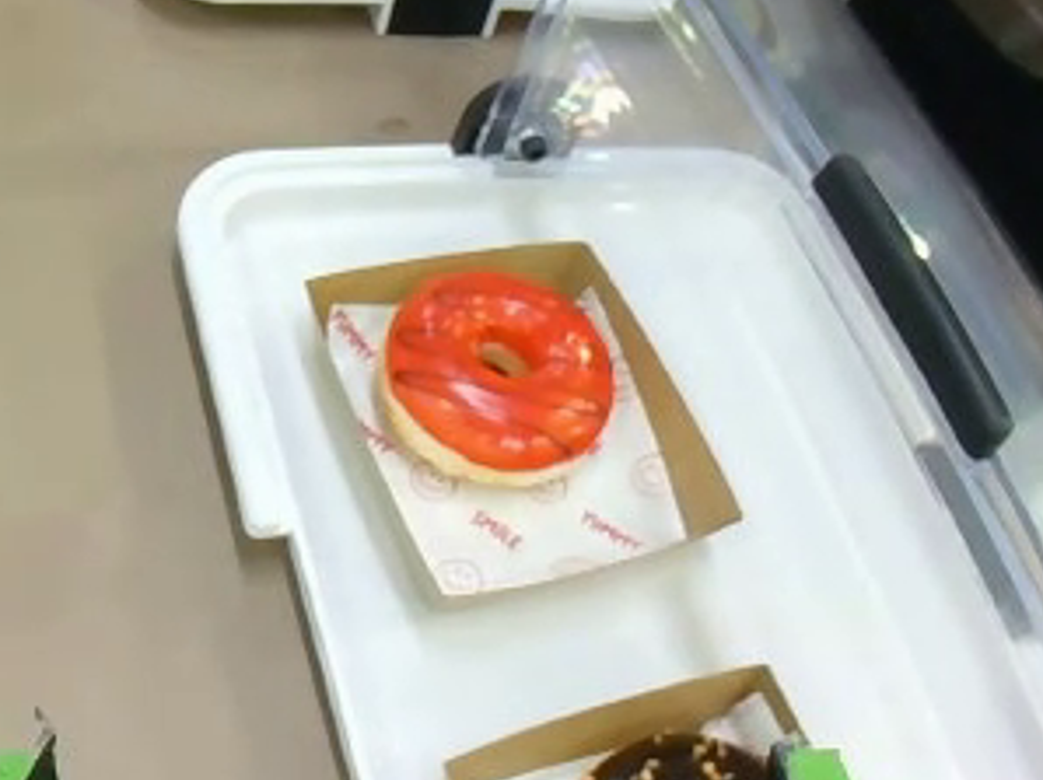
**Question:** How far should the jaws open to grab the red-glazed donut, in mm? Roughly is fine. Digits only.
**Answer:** 90

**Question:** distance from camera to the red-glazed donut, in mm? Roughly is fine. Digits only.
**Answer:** 469

